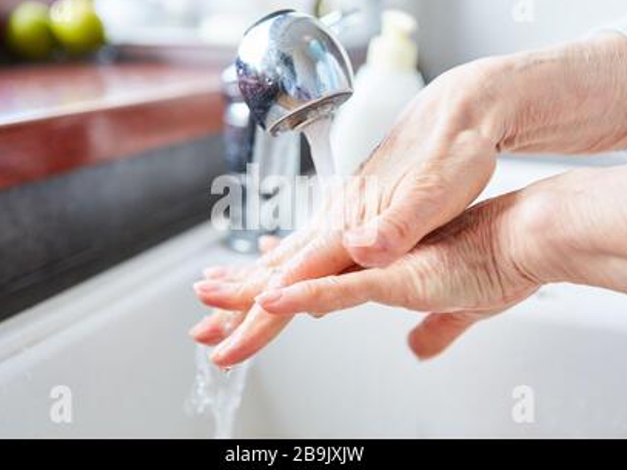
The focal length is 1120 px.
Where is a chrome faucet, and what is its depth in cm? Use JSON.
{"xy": [278, 102], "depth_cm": 76.9}
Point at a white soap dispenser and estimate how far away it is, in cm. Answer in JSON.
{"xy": [378, 93], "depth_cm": 108.0}
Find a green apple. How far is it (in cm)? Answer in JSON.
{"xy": [77, 23], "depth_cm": 130.0}
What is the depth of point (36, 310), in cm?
94.0
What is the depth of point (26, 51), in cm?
132.1
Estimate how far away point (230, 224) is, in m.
1.13
